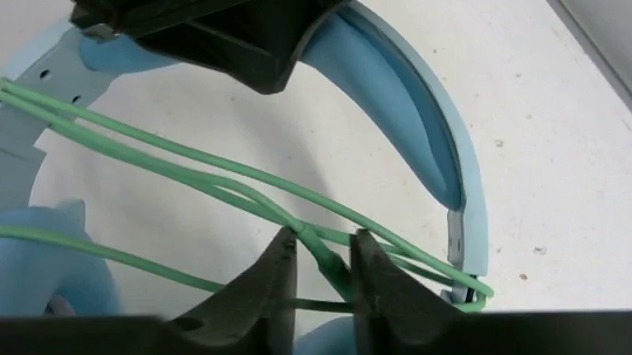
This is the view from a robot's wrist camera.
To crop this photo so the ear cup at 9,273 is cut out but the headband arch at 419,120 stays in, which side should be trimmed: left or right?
left
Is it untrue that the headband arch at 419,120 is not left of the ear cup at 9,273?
no
